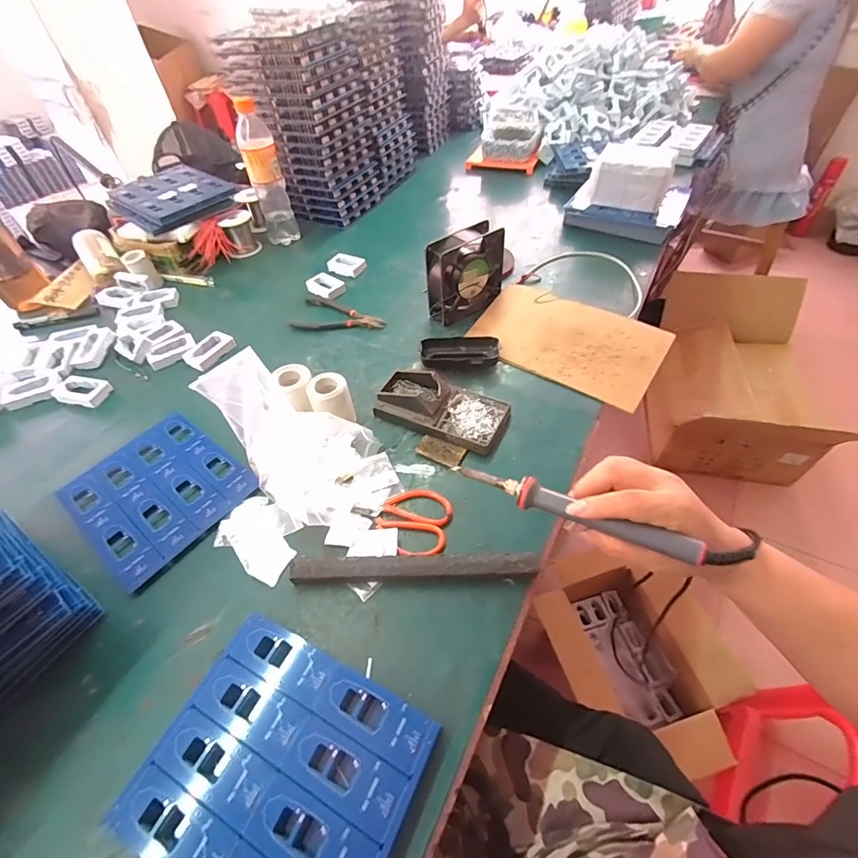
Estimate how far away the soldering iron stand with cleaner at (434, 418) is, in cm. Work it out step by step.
Edges: (383, 385), (504, 432)
Physical size across the view ≈ 16.5 cm
Size in the image = √((504 - 383)² + (432 - 385)²) = 130 px
Focal length ≈ 440 px
Distance from the camera = focal length × physical size / size in the image = 440 × 16.5 / 130 = 55.8 cm
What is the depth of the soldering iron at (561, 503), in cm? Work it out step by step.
Edges: (456, 469), (707, 554)
Physical size across the view ≈ 21.2 cm
Size in the image = √((707 - 456)² + (554 - 469)²) = 265 px
Distance from the camera = focal length × physical size / size in the image = 440 × 21.2 / 265 = 35.2 cm
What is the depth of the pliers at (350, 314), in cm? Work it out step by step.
Edges: (290, 322), (384, 327)
Physical size across the view ≈ 15.4 cm
Size in the image = √((384 - 290)² + (327 - 322)²) = 94 px
Distance from the camera = focal length × physical size / size in the image = 440 × 15.4 / 94 = 72.1 cm
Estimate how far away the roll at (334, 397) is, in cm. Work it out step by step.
Edges: (307, 397), (351, 397)
Physical size across the view ≈ 5.5 cm
Size in the image = 351 - 307 = 44 px
Distance from the camera = focal length × physical size / size in the image = 440 × 5.5 / 44 = 55.0 cm
